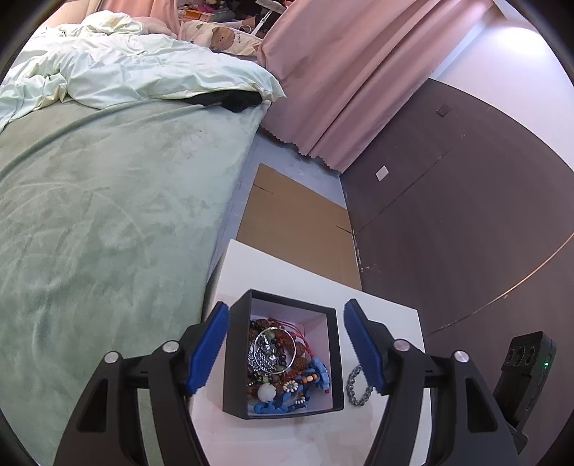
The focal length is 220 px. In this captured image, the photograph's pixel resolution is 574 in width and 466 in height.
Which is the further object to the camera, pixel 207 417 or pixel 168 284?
pixel 168 284

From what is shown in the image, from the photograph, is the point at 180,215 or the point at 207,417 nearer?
the point at 207,417

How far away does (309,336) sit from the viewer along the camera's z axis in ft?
0.823

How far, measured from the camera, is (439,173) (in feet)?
2.814

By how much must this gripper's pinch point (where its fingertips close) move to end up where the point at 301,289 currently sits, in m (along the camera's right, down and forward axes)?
(0.021, 0.027, 0.177)

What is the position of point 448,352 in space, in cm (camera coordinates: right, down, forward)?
(57.1, 38.0, 55.4)

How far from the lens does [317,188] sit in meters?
1.460

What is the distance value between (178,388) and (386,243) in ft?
3.805

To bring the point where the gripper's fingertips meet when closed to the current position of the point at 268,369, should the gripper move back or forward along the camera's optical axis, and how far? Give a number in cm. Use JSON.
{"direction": "forward", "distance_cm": 7.0}

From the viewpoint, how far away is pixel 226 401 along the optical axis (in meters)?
0.161

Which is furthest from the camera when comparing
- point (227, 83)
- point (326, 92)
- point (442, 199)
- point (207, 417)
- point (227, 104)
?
point (326, 92)

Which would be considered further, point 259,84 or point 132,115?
point 259,84

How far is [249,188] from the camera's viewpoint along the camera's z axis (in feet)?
3.589

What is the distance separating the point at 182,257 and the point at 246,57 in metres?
1.492

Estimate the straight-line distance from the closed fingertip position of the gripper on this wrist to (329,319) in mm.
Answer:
123

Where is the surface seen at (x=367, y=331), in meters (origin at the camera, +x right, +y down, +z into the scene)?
(0.034, 0.036, 0.084)

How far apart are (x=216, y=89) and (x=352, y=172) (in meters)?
1.369

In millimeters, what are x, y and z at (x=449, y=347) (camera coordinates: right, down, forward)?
(578, 363, 562)

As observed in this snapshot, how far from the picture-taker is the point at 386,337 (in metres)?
0.079

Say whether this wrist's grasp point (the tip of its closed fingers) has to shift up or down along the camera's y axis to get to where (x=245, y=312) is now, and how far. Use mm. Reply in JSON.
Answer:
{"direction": "down", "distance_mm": 23}

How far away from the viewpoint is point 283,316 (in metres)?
0.244

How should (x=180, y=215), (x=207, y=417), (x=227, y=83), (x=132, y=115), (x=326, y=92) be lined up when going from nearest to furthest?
1. (x=207, y=417)
2. (x=180, y=215)
3. (x=132, y=115)
4. (x=227, y=83)
5. (x=326, y=92)

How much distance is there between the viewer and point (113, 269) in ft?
0.589

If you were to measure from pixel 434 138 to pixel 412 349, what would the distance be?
1.329m

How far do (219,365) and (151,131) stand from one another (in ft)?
1.327

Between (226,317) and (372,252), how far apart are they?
3.755ft

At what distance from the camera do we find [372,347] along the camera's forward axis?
2.97 inches
